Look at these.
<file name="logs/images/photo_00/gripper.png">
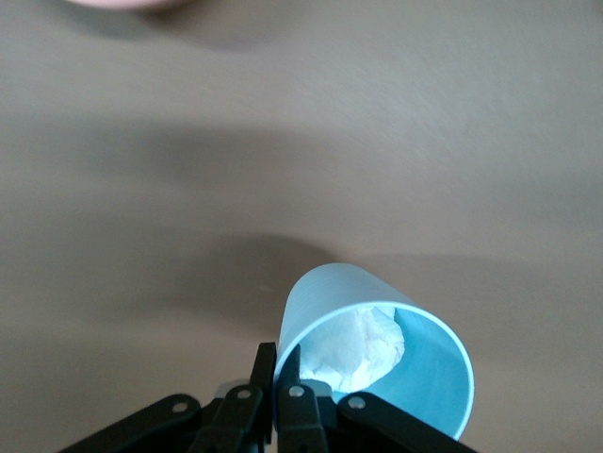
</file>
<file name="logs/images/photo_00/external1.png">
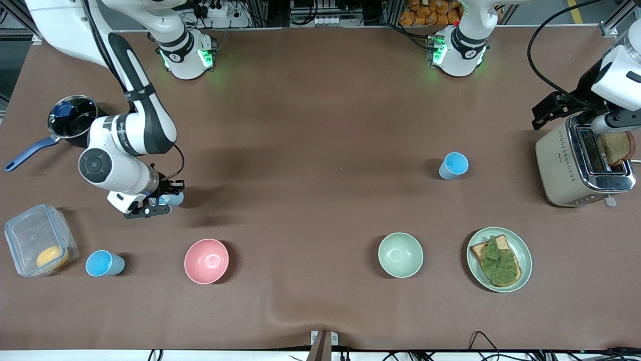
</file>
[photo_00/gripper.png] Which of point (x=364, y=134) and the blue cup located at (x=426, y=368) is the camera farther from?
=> point (x=364, y=134)
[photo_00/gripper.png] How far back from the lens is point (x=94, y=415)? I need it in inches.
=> 10.9
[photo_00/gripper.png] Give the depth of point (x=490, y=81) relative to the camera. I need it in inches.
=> 8.2
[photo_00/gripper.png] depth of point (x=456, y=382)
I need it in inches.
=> 5.8
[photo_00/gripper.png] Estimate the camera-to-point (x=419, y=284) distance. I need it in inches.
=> 9.5
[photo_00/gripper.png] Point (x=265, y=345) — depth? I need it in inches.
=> 6.1
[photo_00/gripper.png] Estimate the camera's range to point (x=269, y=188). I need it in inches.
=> 8.9
